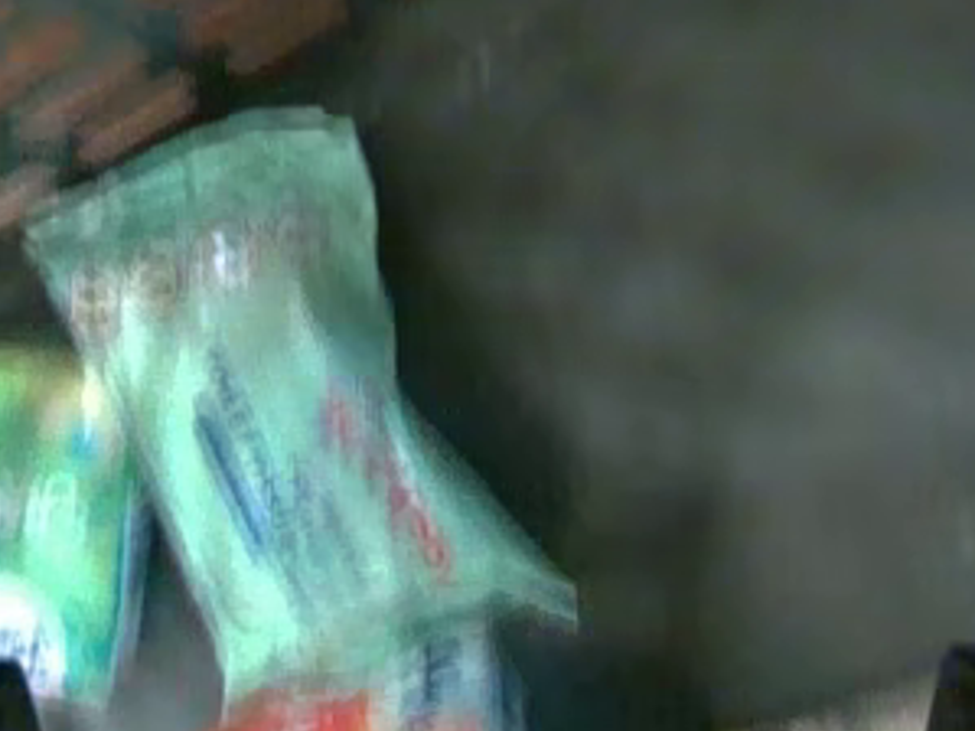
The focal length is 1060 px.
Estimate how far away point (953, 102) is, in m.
0.222
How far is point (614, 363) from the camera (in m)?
0.233
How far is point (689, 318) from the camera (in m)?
0.231
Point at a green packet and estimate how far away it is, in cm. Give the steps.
Pixel: (347, 543)
Edge pixels: (177, 141), (400, 642)
Size in the image = √((400 − 177)² + (642 − 141)²) = 548 px
Real size ≈ 11.0 cm
Distance from the camera = focal length × real size / size in the image = 1060 × 11.0 / 548 = 21.3 cm
